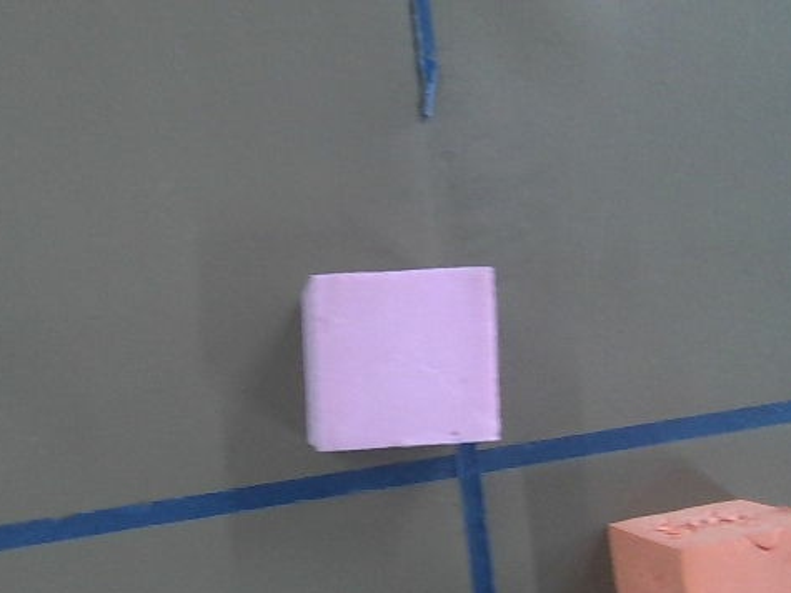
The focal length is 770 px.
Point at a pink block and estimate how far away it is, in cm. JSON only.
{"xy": [400, 342], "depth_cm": 26.2}
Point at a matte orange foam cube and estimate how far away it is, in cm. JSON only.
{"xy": [730, 587], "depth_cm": 27.9}
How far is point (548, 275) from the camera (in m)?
0.33
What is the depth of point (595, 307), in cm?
33.4
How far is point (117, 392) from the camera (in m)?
0.31
